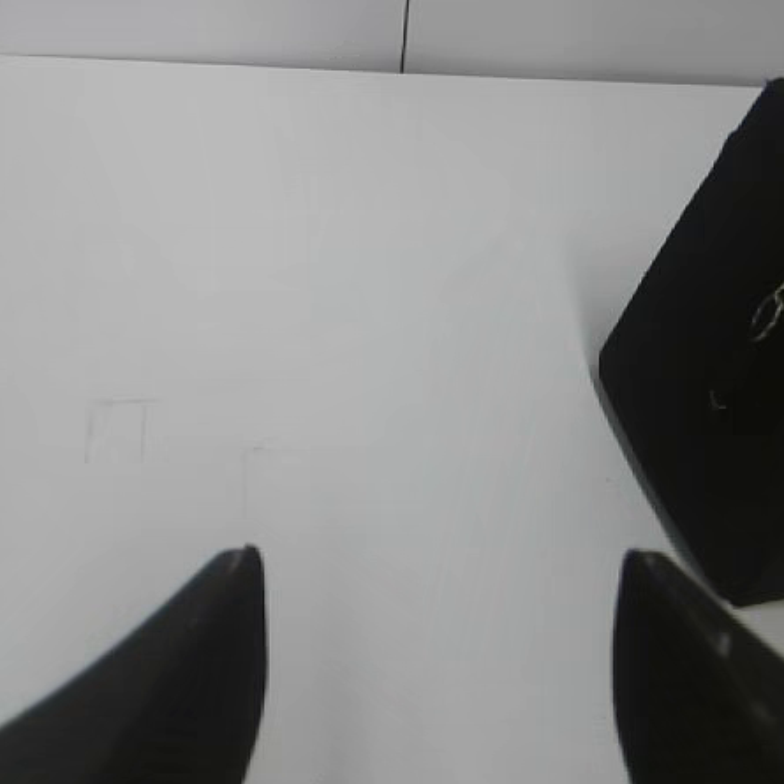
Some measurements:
side shift to align with the bag near <781, 362>: 14cm to the right
fingertips to the bag near <781, 362> along approach axis: 22cm
